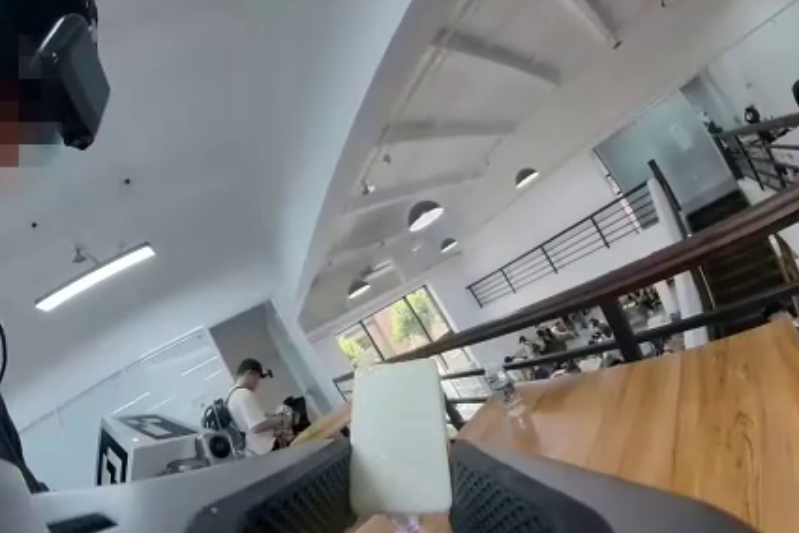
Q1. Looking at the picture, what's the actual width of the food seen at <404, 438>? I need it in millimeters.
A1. about 38mm

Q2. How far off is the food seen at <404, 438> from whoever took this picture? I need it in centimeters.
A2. about 10.2cm

